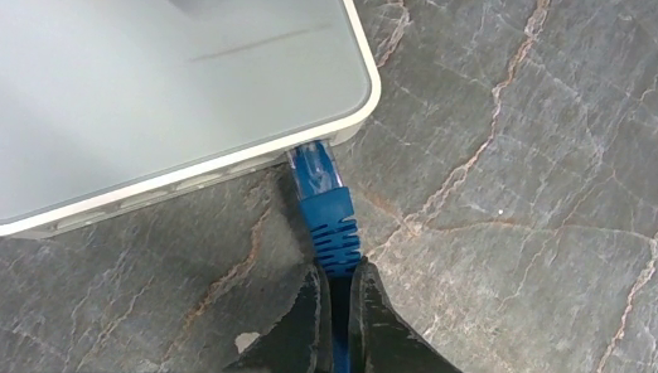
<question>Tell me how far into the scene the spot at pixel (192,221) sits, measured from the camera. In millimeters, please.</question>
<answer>approx. 151 mm</answer>
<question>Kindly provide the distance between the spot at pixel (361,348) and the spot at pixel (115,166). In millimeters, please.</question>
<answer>approx. 73 mm</answer>
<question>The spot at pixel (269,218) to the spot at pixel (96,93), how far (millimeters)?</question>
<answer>approx. 54 mm</answer>
